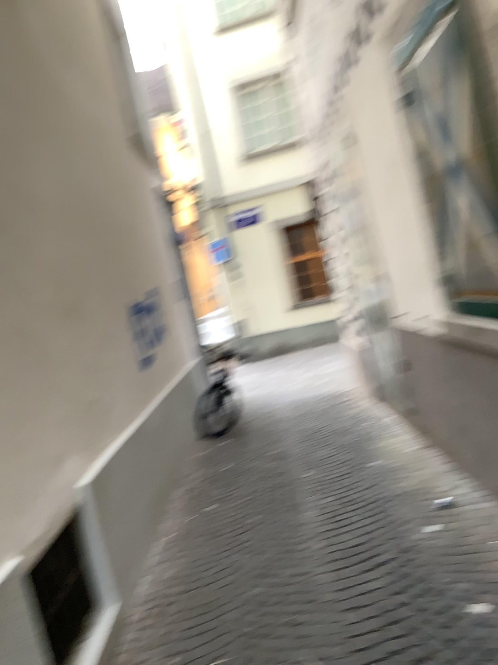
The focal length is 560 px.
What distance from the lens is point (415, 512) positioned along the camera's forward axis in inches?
130

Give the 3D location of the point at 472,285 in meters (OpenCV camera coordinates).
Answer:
(1.15, -0.23, 2.88)

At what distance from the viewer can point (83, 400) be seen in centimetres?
291

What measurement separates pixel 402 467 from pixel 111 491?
2.18 metres

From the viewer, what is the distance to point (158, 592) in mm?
2934

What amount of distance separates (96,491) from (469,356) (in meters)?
2.18

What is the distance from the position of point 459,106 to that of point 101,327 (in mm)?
2419

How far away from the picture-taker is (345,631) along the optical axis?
238 cm

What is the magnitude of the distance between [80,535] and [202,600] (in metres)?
0.73

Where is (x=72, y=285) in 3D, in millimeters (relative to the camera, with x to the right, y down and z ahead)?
(-1001, -253, 3148)

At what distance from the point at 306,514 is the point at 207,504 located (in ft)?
2.70

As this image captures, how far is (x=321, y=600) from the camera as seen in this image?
104 inches

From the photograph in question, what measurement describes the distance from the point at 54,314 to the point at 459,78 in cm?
219

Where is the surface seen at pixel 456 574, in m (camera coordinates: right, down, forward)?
(0.95, 1.12, 2.56)

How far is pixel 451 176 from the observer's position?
2.81 metres

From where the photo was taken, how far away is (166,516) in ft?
12.9

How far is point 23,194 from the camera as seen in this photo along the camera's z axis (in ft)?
8.98

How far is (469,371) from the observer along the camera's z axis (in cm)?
326
